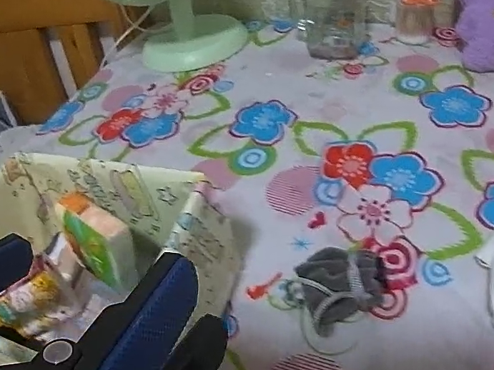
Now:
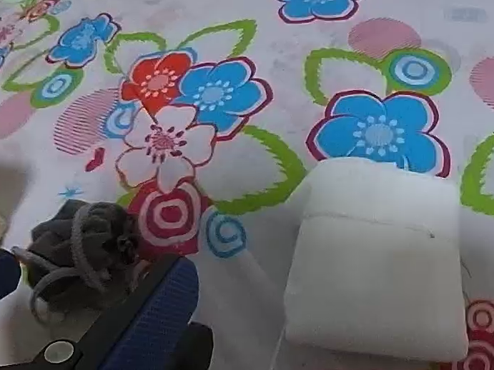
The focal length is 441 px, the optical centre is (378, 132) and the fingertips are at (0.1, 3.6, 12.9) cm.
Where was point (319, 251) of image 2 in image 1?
out of view
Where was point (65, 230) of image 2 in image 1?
[335, 267]
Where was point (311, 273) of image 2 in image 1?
out of view
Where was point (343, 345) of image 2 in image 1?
out of view
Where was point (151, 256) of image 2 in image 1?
[390, 286]
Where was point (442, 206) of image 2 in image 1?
out of view
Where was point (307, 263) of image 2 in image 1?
out of view
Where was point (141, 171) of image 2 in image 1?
[360, 230]
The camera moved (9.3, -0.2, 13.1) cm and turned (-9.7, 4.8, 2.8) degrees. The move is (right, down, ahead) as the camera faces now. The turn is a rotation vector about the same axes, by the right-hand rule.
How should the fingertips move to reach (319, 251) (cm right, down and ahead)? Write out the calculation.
Same point in image 1: out of view, so can't triangulate
Depth by eye ≈ 17.1 cm
Right of the camera = (x − centre x) × depth ÷ focal length = (319 − 378) × 17.1 ÷ 441 = -2.3 cm
Down from the camera = (y − centre y) × depth ÷ focal length = (251 − 132) × 17.1 ÷ 441 = 4.6 cm
From the fingertips = (right, down, depth) − fingertips = (-2.3, 4.6, 17.1) − (0.1, 3.6, 12.9) = (-2.4, 1.0, 4.2) cm
Would the fingertips close on that exact spot? no
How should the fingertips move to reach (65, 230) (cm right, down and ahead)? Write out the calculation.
Same point in image 1: (335, 267)
Lens distortion: too large to triangulate
Depth by eye ≈ 15.9 cm
Right of the camera ≈ -14.2 cm
Down from the camera ≈ 4.4 cm
From the fingertips = (right, down, depth) − fingertips = (-14.2, 4.4, 15.9) − (0.1, 3.6, 12.9) = (-14.3, 0.8, 3.0) cm
Would the fingertips close on that exact spot? no
